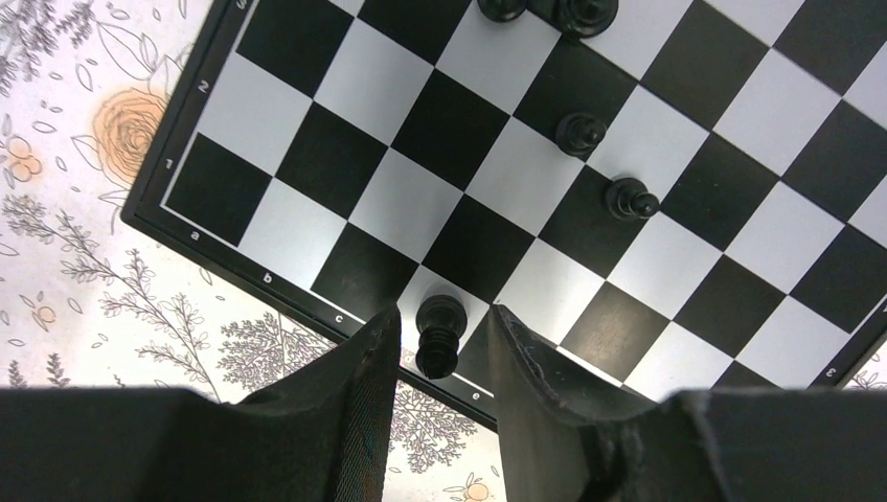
How far is the black pawn located at x=441, y=319 located from the board located at x=359, y=177? A rough figure will do.
approximately 6 cm
